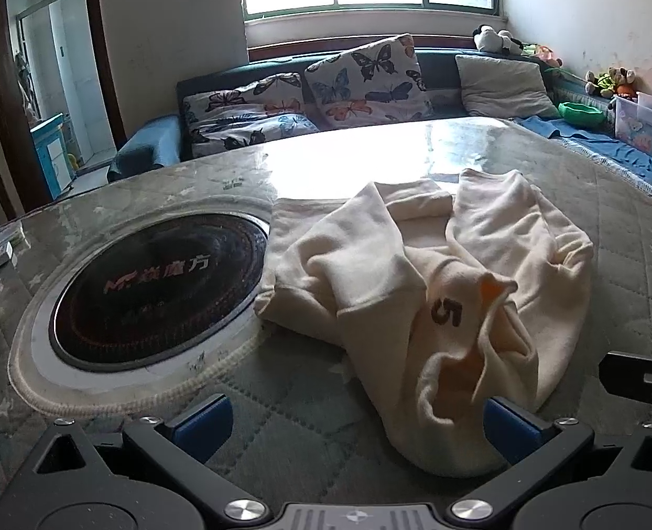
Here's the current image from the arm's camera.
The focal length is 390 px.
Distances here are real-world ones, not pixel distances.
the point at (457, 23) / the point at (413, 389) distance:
3101 mm.
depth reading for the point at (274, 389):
212 mm.
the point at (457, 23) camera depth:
2429 mm.
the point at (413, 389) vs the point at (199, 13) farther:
The point at (199, 13).
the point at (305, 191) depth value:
440 mm.
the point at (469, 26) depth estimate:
2450 mm.
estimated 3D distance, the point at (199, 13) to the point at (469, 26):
1982 mm.
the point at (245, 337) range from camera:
251 mm.
